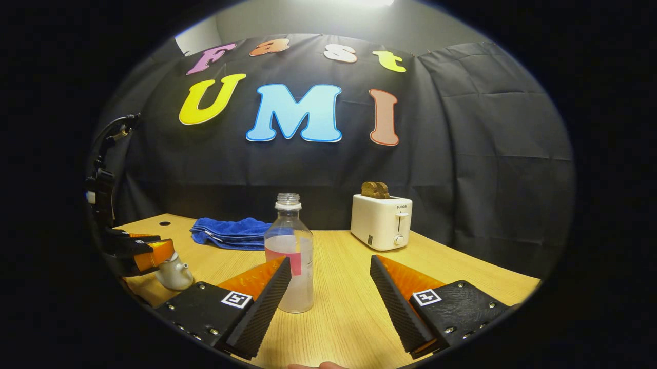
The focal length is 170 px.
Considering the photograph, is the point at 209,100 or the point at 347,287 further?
the point at 209,100

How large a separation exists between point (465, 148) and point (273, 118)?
2.569 feet

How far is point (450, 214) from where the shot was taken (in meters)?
0.579

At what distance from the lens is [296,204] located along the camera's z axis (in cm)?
17.2

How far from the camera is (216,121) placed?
510 mm

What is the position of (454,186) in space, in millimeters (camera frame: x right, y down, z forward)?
(534, -14, 571)

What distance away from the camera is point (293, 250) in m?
0.157

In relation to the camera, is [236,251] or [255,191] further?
[255,191]

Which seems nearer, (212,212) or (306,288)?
(306,288)

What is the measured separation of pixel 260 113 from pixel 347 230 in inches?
23.98

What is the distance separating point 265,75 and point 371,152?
626 millimetres

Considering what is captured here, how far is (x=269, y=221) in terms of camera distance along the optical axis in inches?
22.28

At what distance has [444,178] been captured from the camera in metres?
0.608

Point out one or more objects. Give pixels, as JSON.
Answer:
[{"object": "teapot", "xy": [173, 274]}, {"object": "uncapped water bottle", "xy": [297, 288]}]

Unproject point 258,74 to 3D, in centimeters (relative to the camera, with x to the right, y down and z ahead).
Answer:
(-33.2, -60.9, 53.9)

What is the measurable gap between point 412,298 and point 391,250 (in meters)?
0.381

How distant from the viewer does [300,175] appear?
0.567 metres

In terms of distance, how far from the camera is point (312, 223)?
58.9 cm
